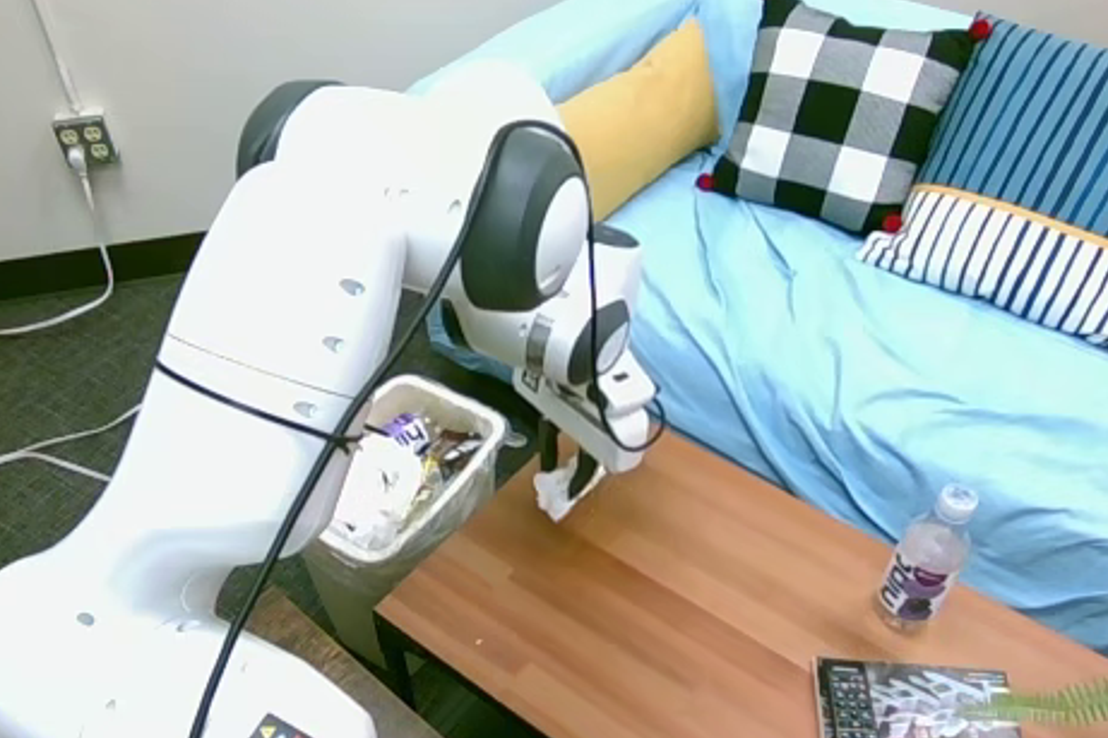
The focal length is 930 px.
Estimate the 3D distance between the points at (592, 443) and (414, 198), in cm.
58.8
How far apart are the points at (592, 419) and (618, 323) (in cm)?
17.0
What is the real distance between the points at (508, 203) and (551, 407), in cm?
62.0
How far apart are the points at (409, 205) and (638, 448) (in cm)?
57.8
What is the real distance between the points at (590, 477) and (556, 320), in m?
0.285
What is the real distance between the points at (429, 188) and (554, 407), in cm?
61.2
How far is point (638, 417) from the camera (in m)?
1.023
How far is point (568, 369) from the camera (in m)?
0.905
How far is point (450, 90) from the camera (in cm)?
61.0
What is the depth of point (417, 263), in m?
0.530
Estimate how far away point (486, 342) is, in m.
0.932
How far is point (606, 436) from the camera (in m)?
1.040
